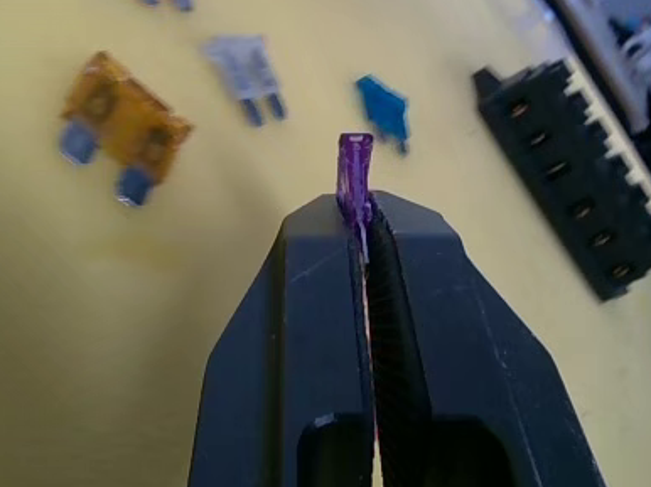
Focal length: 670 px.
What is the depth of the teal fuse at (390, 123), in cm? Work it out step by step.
Real span: about 2.3 cm
Opposite edges: (376, 80), (399, 150)
Apparent span = sqrt((399 - 376)^2 + (150 - 80)^2) = 74 px
Depth = focal length * real span / apparent span = 670 * 2.3 / 74 = 20.8 cm
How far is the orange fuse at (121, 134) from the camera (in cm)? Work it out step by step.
Real span: about 2.1 cm
Opposite edges: (71, 91), (167, 173)
Apparent span = sqrt((167 - 71)^2 + (173 - 91)^2) = 126 px
Depth = focal length * real span / apparent span = 670 * 2.1 / 126 = 11.2 cm
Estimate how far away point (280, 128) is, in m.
0.156
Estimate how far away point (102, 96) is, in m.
0.112
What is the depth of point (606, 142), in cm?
29.1
